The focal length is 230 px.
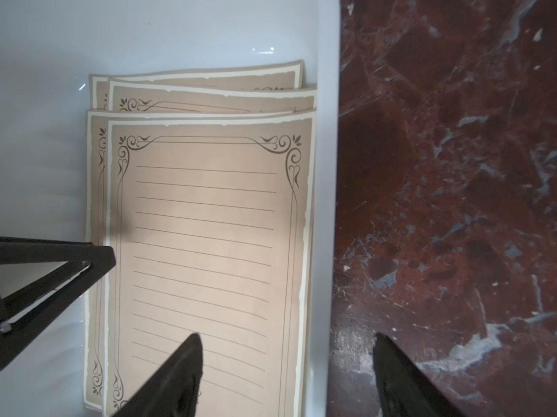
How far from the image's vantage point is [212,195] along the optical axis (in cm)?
17.8

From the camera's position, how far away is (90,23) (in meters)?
0.158

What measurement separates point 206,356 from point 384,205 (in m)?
0.170

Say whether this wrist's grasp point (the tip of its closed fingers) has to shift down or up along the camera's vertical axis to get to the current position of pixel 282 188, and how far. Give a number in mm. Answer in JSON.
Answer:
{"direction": "up", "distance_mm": 64}

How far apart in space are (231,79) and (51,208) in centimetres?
18.1

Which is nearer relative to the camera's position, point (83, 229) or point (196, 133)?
point (196, 133)

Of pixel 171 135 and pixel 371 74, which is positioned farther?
pixel 171 135

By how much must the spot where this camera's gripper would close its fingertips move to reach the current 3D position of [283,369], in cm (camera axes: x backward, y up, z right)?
(-7.0, -5.5, 0.0)

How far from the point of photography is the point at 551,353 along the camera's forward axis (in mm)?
126

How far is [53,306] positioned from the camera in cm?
15.2

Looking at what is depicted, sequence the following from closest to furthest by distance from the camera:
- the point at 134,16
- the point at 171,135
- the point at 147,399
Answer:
the point at 147,399 → the point at 134,16 → the point at 171,135

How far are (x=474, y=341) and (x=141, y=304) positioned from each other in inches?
9.66

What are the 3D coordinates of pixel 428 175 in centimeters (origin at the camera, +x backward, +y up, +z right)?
(-14.1, 1.9, 9.2)

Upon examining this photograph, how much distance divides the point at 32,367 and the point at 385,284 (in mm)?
284

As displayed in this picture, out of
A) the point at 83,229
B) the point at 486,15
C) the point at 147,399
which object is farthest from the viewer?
the point at 83,229

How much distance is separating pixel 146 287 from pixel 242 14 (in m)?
0.201

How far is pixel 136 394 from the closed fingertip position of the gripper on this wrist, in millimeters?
52

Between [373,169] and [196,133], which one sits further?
[196,133]

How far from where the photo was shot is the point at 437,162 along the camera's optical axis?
13.9cm

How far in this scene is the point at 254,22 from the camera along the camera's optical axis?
14.2 cm

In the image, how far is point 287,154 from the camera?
15.7 centimetres

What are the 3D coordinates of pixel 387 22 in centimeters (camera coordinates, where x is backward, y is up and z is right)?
(-14.4, 10.8, 6.8)

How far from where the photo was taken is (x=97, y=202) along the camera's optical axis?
21.4 centimetres

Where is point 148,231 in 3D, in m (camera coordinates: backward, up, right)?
(-0.199, -0.018, -0.108)

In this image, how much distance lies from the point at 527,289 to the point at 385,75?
143 mm

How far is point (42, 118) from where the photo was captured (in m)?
0.194

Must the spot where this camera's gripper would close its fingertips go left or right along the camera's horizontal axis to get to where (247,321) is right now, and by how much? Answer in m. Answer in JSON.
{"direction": "left", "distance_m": 0.026}
